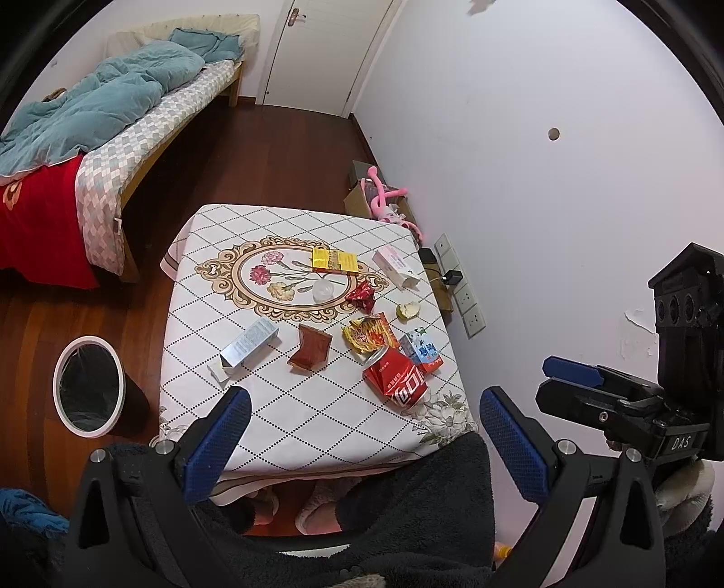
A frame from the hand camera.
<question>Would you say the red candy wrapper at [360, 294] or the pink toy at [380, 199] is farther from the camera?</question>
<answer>The pink toy</answer>
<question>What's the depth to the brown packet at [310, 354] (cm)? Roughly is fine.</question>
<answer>Approx. 43 cm</answer>
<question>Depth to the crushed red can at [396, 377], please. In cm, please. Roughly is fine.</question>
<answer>Approx. 45 cm</answer>
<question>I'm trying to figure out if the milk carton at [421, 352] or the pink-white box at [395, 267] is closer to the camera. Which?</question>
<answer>The milk carton</answer>
